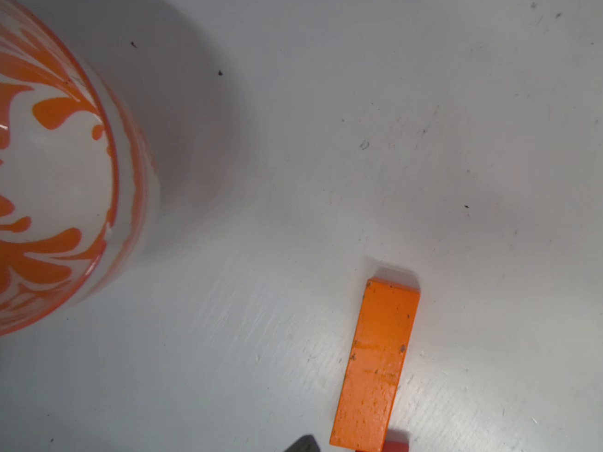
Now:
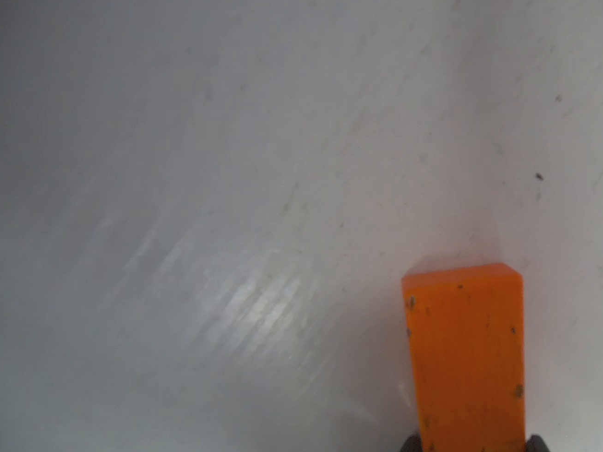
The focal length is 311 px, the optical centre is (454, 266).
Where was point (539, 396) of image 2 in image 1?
[495, 318]
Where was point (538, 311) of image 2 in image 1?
[484, 269]
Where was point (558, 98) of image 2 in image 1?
[472, 168]
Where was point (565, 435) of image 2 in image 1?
[518, 342]
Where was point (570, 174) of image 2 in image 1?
[486, 199]
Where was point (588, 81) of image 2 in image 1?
[484, 158]
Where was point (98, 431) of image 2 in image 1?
[296, 337]
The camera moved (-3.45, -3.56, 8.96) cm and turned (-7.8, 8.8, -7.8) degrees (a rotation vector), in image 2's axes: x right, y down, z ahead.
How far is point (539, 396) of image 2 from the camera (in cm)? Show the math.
Same point in image 1: (495, 318)
Lens distortion: small, but non-square pixels can throw off triangulation
Depth by eye ≈ 10.3 cm
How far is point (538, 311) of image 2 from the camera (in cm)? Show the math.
Same point in image 1: (484, 269)
Lens distortion: small
With the camera's turn undone = (484, 269) rotated by (7.8, -8.8, 7.8) degrees = (438, 227)
Disparity in x = 438 − 538 = -100 px
Pixels from centre = 438 − 454 = -16 px
Depth = (focal length × move right − pixels from centre × move ahead) ÷ disparity = (311 × (-3.45) − (-16) × 8.96) ÷ (-100) = (-1072.95 − (-143.36)) ÷ (-100) = -929.59 ÷ (-100) = 9.3 cm
